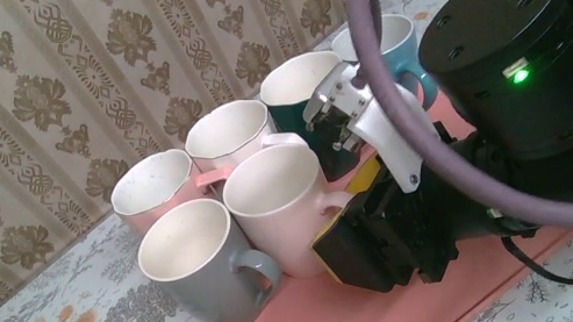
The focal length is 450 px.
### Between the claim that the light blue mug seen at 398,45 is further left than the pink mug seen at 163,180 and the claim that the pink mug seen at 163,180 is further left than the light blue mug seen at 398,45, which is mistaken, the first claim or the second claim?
the first claim

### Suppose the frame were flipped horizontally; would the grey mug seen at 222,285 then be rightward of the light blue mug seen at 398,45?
yes

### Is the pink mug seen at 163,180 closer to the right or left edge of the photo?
left

